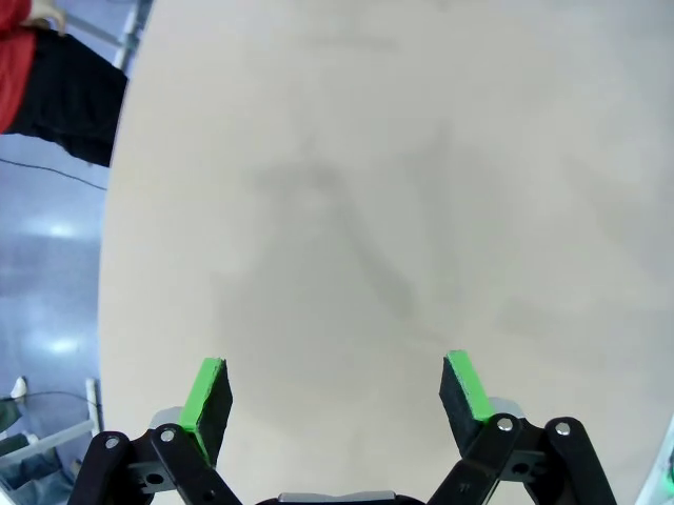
Operator: I want to know how far point 15,142 is from the camera.
(A) 75.0 inches (B) 110.8 inches
Robot: A
Operator: Can you tell me which is farther away, point 76,166 or point 549,274?
(A) point 76,166 (B) point 549,274
Robot: A
Operator: Which one's further back, point 599,24 or point 70,37?
(A) point 599,24 (B) point 70,37
Robot: B
